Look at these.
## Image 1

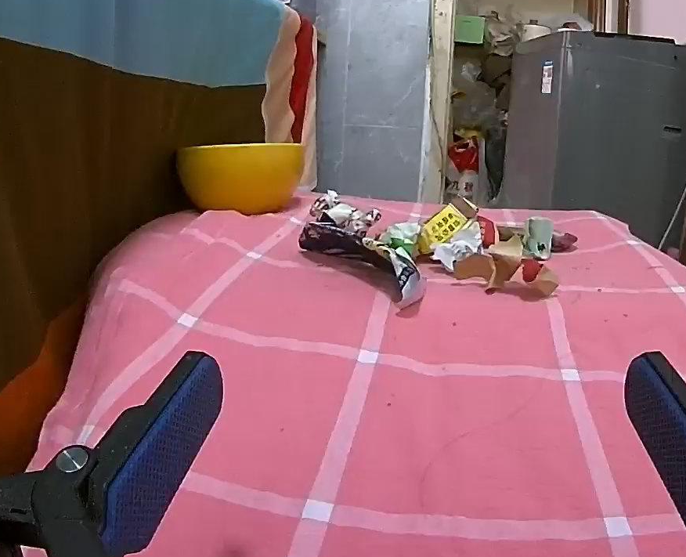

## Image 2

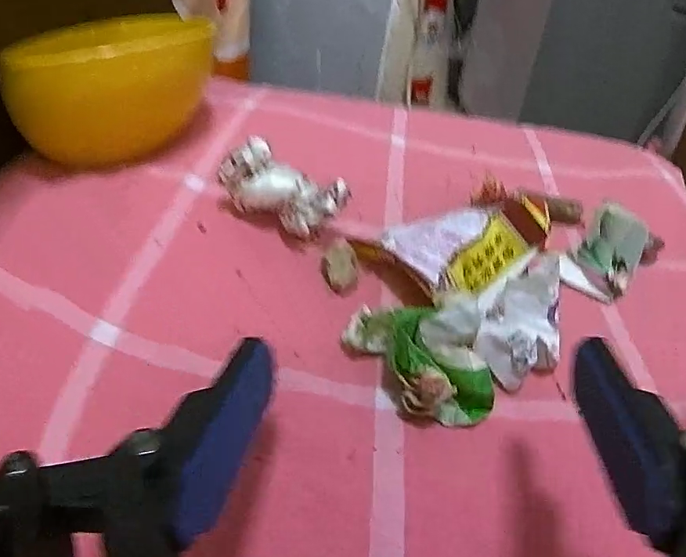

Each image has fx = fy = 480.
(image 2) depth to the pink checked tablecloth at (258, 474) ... 5 in
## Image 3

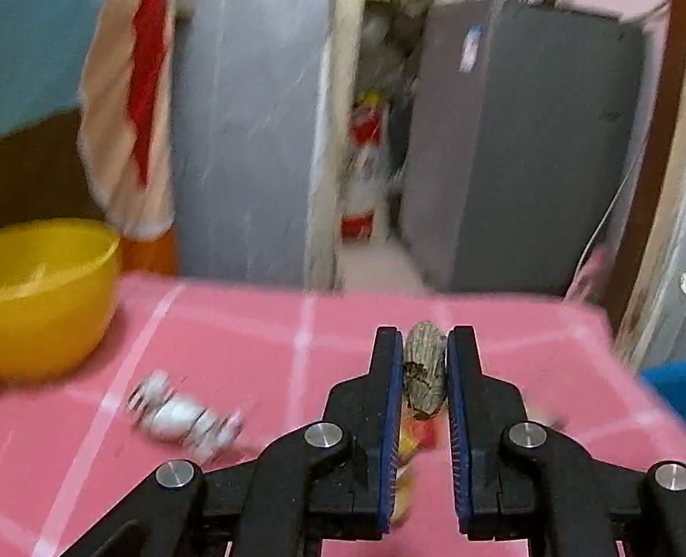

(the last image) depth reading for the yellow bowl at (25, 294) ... 8 in
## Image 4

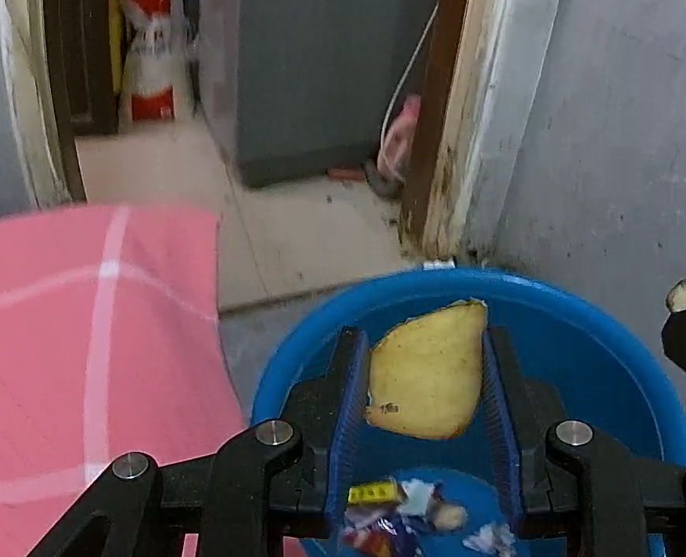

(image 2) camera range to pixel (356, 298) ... 8 in
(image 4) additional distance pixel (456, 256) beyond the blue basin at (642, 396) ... 29 in
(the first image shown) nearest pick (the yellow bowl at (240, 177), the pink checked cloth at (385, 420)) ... The pink checked cloth
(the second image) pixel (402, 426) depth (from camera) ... 6 in
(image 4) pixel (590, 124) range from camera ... 27 in
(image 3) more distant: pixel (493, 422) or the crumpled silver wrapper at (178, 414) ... The crumpled silver wrapper at (178, 414)
